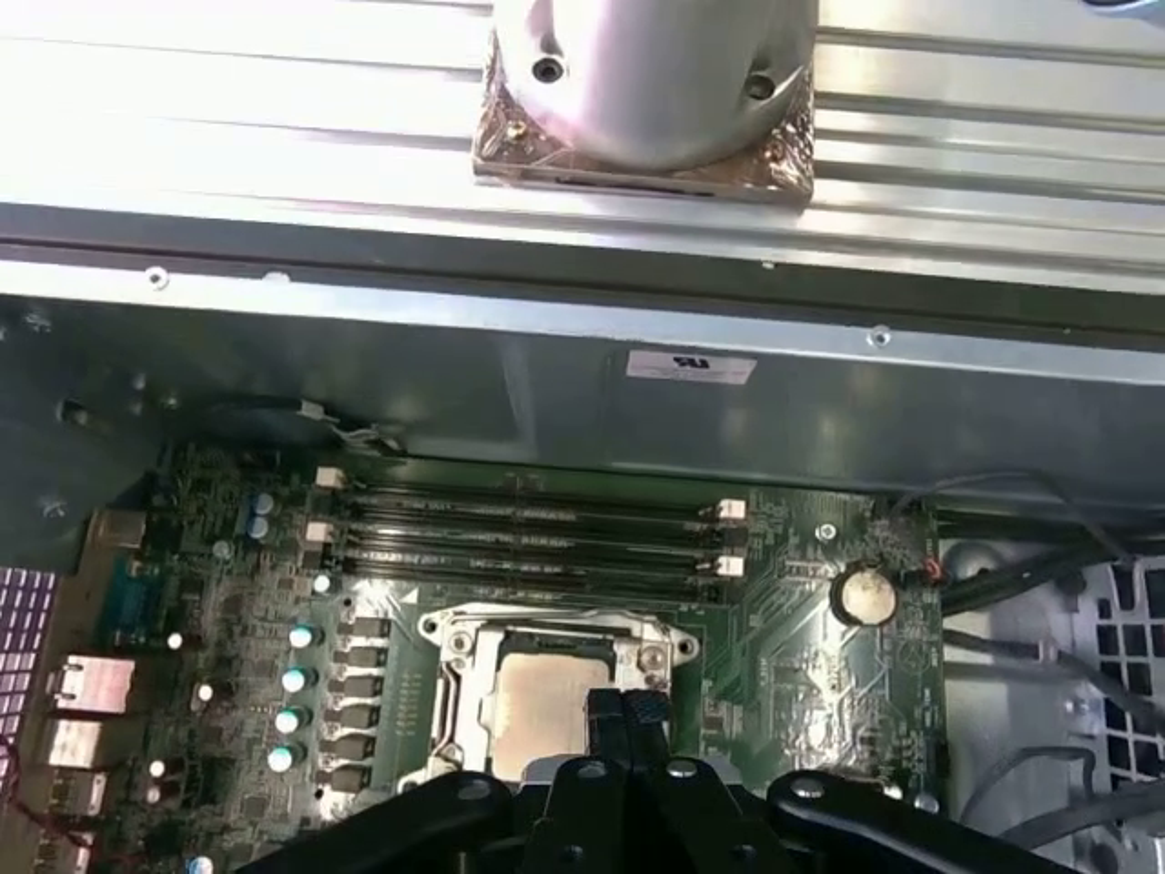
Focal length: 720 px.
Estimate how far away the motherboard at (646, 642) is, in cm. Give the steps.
Actual span: about 28.9 cm
Edges: (138, 662), (940, 632)
Span in pixels = sqrt((940 - 138)^2 + (662 - 632)^2) = 803 px
Depth = focal length * actual span / span in pixels = 720 * 28.9 / 803 = 25.9 cm
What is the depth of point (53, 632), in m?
0.23
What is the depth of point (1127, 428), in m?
0.19
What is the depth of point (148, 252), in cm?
14.0
